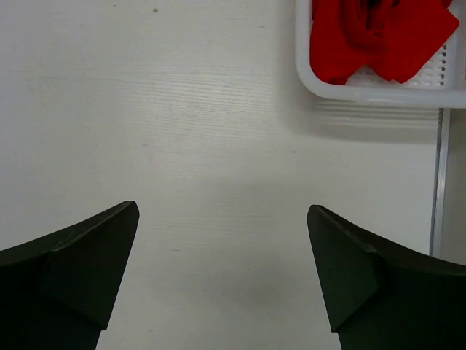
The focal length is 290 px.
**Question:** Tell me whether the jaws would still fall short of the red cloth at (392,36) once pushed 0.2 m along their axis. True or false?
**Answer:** true

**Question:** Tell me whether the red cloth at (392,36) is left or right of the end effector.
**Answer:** right

